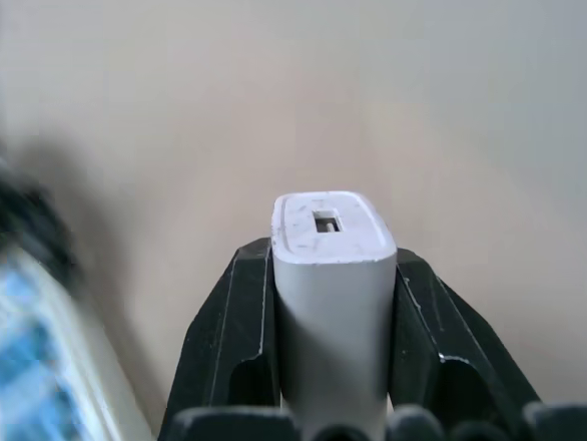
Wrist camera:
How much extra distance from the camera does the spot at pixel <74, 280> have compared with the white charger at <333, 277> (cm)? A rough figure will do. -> Close to 15 centimetres.
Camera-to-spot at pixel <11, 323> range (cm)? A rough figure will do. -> It's 20 centimetres away.
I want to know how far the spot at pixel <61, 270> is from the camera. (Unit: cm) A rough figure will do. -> Approximately 21 centimetres.
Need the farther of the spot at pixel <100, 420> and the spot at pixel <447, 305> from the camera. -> The more distant is the spot at pixel <100, 420>.
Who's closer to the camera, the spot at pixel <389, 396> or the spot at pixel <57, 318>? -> Going with the spot at pixel <389, 396>.
